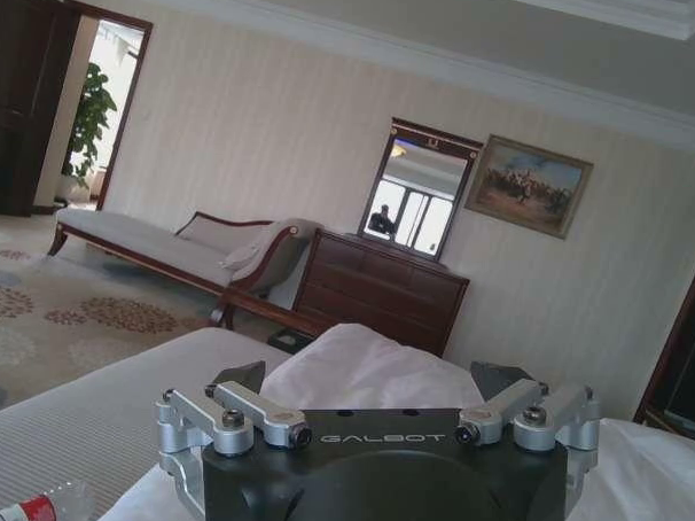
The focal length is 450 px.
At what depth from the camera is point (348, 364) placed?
4.282 feet

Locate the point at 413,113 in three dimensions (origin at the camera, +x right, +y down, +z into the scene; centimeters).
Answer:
(53.1, -118.5, 365.3)

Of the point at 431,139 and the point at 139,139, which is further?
the point at 139,139

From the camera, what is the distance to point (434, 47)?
353.3 centimetres

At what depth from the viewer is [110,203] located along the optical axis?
4.097 meters

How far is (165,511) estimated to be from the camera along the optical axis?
49.7cm

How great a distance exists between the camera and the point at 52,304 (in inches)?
100.30

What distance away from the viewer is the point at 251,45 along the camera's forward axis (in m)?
3.842

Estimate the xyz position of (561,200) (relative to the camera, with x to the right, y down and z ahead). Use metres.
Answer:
(1.650, -0.464, 3.491)

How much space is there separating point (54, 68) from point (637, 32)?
15.039 feet

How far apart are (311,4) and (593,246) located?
284.1 centimetres

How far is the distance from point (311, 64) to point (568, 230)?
2.456 metres

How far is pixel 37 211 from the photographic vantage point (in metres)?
4.468

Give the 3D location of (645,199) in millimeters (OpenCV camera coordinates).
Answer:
(2243, -462, 3402)

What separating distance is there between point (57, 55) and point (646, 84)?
4.807 meters

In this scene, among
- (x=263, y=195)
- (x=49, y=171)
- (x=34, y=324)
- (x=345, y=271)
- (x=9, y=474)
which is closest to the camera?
(x=9, y=474)

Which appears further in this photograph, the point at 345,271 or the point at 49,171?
the point at 49,171

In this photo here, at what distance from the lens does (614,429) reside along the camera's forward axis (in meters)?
1.596

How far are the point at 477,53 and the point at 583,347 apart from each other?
2387 mm

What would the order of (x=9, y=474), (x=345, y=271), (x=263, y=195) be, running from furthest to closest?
1. (x=263, y=195)
2. (x=345, y=271)
3. (x=9, y=474)

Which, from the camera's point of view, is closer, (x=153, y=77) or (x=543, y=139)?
(x=543, y=139)

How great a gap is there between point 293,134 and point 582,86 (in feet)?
7.428

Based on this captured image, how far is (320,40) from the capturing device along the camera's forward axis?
3738 millimetres
